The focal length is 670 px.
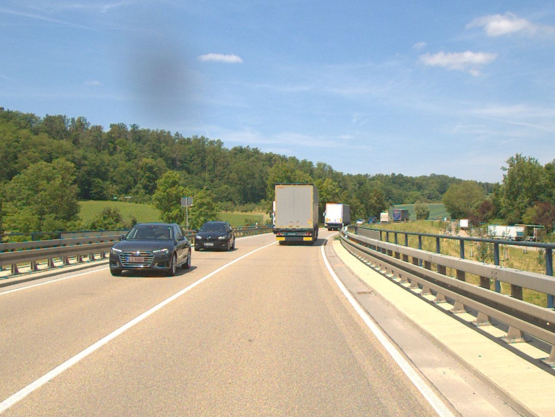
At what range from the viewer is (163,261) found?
63.8 feet

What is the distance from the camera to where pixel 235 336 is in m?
9.23

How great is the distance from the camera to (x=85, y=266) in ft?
71.5

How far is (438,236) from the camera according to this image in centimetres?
1682

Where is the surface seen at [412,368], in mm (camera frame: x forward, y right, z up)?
(7250, 1469, -1655)

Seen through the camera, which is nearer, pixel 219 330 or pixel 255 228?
pixel 219 330

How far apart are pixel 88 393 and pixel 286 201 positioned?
37.4m

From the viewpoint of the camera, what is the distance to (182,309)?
11.7m

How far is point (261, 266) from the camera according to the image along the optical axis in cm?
2373

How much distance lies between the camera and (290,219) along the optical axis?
142 ft

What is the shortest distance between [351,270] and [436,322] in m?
12.1

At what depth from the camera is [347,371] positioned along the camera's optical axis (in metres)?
7.06

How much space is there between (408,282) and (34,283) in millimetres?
9076

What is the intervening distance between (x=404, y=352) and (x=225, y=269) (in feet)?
47.8

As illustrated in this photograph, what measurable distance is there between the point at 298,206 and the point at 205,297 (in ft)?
97.1

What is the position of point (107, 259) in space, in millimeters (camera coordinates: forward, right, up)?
(25692, -6497, -1864)

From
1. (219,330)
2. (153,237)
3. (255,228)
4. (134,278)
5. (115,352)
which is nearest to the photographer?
(115,352)

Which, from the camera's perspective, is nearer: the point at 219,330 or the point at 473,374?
the point at 473,374

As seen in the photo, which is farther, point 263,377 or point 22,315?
point 22,315

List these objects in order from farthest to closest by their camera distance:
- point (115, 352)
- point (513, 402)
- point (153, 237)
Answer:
point (153, 237) → point (115, 352) → point (513, 402)

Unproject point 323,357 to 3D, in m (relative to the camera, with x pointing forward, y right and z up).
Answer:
(7.76, 0.54, -1.65)

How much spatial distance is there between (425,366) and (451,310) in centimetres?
366

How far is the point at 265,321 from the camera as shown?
10526 mm
